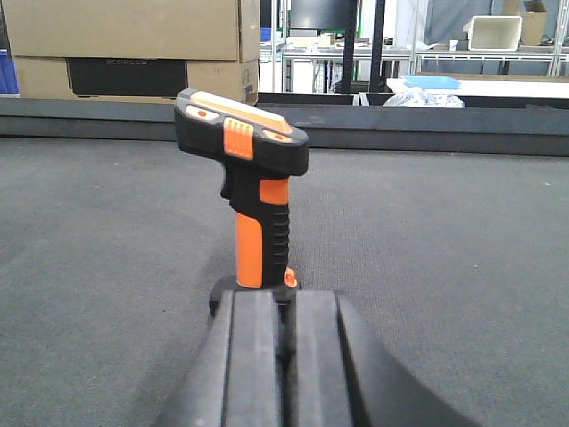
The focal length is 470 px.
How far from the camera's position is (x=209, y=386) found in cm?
8.2

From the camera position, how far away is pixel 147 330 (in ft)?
1.297

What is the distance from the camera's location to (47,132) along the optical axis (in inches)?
40.17

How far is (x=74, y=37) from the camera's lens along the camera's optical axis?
958mm

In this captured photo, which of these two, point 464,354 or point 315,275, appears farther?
point 315,275

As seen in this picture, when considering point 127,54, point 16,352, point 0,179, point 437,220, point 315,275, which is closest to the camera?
point 16,352

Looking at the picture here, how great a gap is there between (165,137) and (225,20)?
0.868 feet

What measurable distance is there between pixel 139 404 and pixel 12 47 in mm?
927

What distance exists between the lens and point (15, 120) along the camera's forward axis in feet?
3.342

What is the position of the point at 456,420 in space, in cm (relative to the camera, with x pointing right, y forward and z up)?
(2.6, 7.4, -3.1)

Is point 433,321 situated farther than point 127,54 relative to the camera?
No

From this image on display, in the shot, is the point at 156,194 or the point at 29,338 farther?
the point at 156,194

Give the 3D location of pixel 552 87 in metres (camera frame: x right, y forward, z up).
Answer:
(1.250, 2.228, 0.588)

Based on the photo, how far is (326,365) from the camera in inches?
3.43

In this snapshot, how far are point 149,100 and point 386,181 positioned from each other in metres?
0.543

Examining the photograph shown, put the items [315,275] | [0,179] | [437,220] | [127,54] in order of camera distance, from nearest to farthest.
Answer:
1. [315,275]
2. [437,220]
3. [0,179]
4. [127,54]

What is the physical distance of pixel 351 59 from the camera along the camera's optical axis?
1.960 m

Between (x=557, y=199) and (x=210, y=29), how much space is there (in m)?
0.685

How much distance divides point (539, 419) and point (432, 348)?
85 millimetres

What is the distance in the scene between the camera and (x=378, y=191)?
712 mm

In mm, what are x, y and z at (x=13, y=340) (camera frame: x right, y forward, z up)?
(-213, 381, -100)

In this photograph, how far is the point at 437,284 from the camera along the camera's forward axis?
18.36 inches

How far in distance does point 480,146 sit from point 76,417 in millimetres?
837
